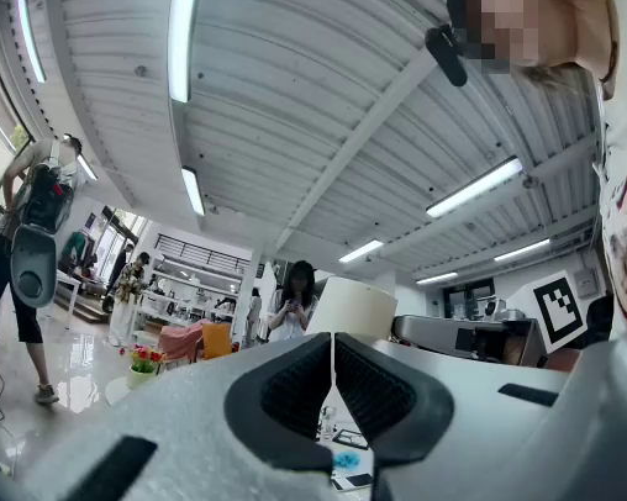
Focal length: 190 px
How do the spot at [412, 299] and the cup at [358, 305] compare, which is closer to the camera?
The cup at [358, 305]
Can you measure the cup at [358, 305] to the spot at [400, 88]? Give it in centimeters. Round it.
Approx. 173 centimeters
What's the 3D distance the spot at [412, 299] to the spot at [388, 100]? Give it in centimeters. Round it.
Approx. 521 centimeters
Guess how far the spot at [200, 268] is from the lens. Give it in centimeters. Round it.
Approx. 399 centimeters
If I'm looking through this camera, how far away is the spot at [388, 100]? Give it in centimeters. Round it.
Approx. 121 centimeters
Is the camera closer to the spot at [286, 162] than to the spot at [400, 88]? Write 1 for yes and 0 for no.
0
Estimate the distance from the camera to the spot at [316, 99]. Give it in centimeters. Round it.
Approx. 146 centimeters
